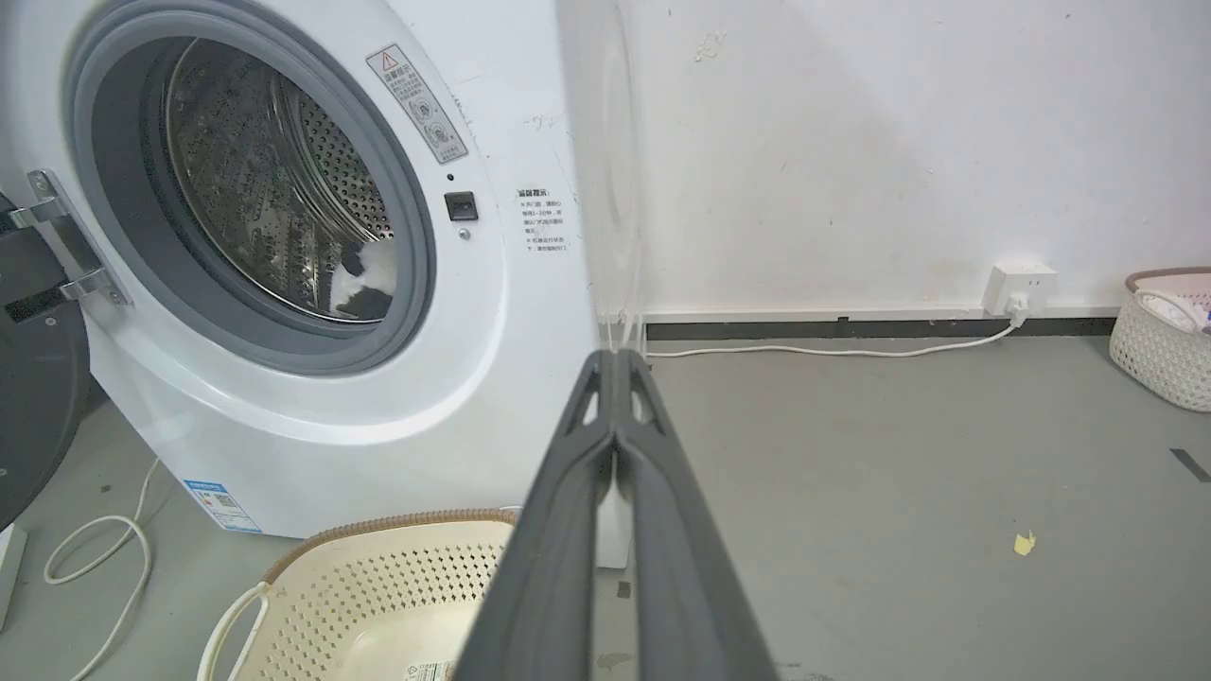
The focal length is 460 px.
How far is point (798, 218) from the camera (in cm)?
83.2
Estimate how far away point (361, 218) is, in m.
0.630
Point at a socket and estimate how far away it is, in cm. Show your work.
Position in the image: (1019, 277)
Edges: (986, 288), (1056, 290)
Size in pixels = √((1056 - 986)² + (290 - 288)²) = 70 px
Actual size ≈ 11.8 cm
Distance from the camera = focal length · actual size / size in pixels = 460 · 11.8 / 70 = 77.5 cm
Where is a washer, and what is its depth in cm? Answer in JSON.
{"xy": [334, 171], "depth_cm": 58.1}
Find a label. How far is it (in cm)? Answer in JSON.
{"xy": [389, 62], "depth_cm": 30.8}
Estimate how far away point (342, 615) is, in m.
0.533
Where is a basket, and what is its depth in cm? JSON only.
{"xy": [372, 594], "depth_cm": 54.8}
